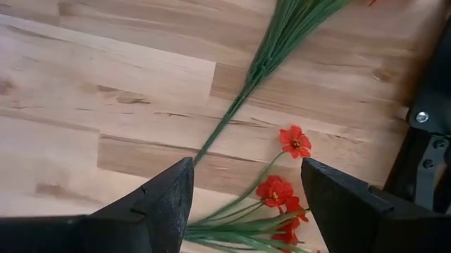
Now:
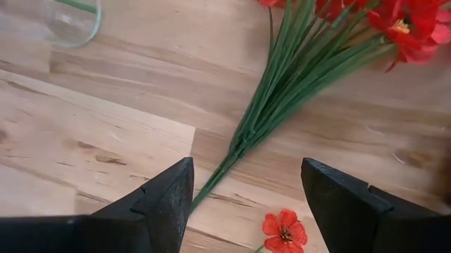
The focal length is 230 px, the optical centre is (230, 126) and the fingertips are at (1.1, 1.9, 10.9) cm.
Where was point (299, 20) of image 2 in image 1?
out of view
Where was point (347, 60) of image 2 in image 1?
out of view
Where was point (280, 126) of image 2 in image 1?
[289, 55]
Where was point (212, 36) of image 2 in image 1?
out of view
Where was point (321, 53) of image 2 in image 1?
out of view
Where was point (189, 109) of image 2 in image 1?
[209, 45]
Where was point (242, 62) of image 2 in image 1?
[254, 1]
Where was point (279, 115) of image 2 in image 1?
[291, 44]
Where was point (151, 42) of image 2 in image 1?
out of view
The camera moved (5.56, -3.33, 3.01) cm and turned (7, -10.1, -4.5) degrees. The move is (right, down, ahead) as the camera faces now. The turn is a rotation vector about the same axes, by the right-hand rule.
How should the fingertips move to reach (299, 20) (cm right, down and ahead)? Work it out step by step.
In image 1: out of view, so can't triangulate
Depth by eye ≈ 15.0 cm
Right of the camera = (x − centre x) × depth ÷ focal length = (299 − 230) × 15.0 ÷ 230 = 4.5 cm
Down from the camera = (y − centre y) × depth ÷ focal length = (20 − 126) × 15.0 ÷ 230 = -6.9 cm
Offset = (right, down, depth) − fingertips = (4.5, -6.9, 15.0) − (1.1, 1.9, 10.9) = (3.4, -8.8, 4.1) cm
Would the fingertips close on that exact spot? no
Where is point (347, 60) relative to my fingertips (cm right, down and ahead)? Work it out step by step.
In image 1: out of view, so can't triangulate
Depth by eye ≈ 13.4 cm
Right of the camera = (x − centre x) × depth ÷ focal length = (347 − 230) × 13.4 ÷ 230 = 6.8 cm
Down from the camera = (y − centre y) × depth ÷ focal length = (60 − 126) × 13.4 ÷ 230 = -3.8 cm
Offset = (right, down, depth) − fingertips = (6.8, -3.8, 13.4) − (1.1, 1.9, 10.9) = (5.7, -5.7, 2.5) cm
Would the fingertips close on that exact spot? no
